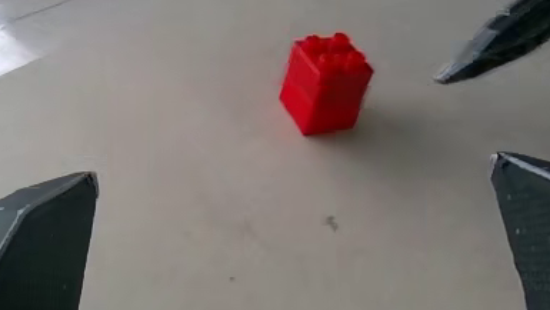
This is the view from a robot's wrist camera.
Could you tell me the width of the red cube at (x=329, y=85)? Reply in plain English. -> Approximately 4.1 centimetres.
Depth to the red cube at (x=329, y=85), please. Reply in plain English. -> Its depth is about 26.2 centimetres.
